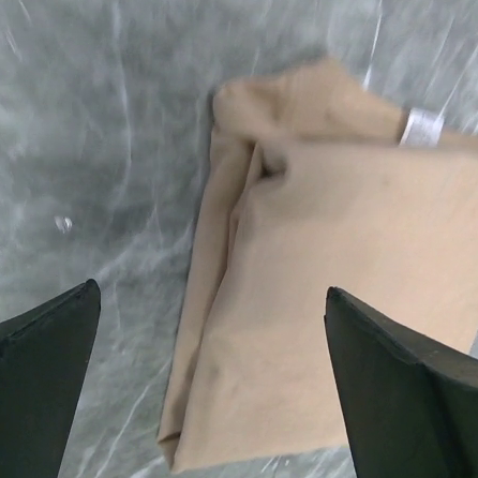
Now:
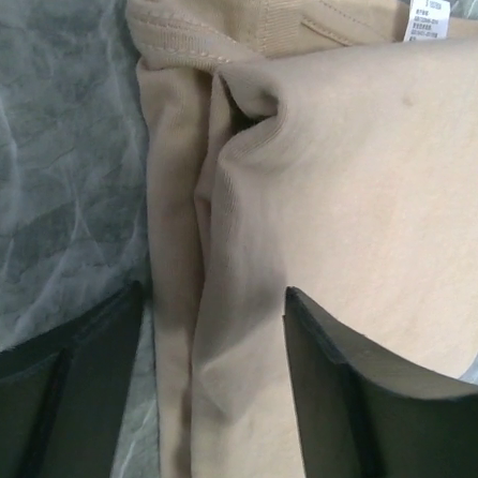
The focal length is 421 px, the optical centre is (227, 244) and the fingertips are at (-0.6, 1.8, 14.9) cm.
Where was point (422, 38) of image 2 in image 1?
[418, 139]
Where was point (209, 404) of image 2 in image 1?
[209, 365]
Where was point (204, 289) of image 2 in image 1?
[222, 282]
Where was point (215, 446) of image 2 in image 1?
[206, 394]
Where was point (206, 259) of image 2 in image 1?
[228, 261]
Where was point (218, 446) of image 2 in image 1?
[208, 395]
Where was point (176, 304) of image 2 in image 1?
[202, 288]
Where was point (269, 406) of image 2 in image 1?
[252, 382]
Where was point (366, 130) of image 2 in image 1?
[353, 195]
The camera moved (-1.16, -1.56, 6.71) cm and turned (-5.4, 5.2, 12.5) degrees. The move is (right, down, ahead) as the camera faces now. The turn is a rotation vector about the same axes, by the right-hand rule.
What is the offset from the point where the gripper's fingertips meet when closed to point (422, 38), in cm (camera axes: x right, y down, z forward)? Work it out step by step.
In image 1: (418, 139)
Lens distortion: small
With the camera's turn undone = (418, 139) rotated by (5.4, -5.2, -12.5) degrees = (348, 65)
Disparity in x = 348 - 422 = -74 px
Pixels from centre = 348 - 227 = 121 px
Depth = (focal length × move right - pixels from centre × move ahead) / disparity = (421 × (-1.16) - 121 × 6.71) / (-74) = (-488.36 - 811.91) / (-74) = -1300.27 / (-74) = 17.6 cm
Right of the camera ≈ 8.3 cm
Down from the camera ≈ -8.8 cm
From the fingertips = (right, down, depth) - fingertips = (8.3, -8.8, 17.6) - (-0.6, 1.8, 14.9) = (8.9, -10.6, 2.7) cm
Between the fingers? no
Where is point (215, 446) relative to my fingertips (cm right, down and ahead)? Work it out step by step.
In image 1: (206, 394)
Lens distortion: small
With the camera's turn undone = (206, 394) rotated by (5.4, -5.2, -12.5) degrees = (197, 357)
Disparity in y = 357 - 446 = -89 px
Pixels from centre = 357 - 244 = 113 px
Depth = (focal length × move down - pixels from centre × move ahead) / disparity = (421 × (-1.56) - 113 × 6.71) / (-89) = (-656.76 - 758.23) / (-89) = -1414.99 / (-89) = 15.9 cm
Right of the camera = (x - centre x) × depth / focal length = (215 - 227) × 15.9 / 421 = -0.5 cm
Down from the camera = (y - centre y) × depth / focal length = (446 - 244) × 15.9 / 421 = 7.6 cm
From the fingertips = (right, down, depth) - fingertips = (-0.5, 7.6, 15.9) - (-0.6, 1.8, 14.9) = (0.1, 5.8, 1.0) cm
Between the fingers? no
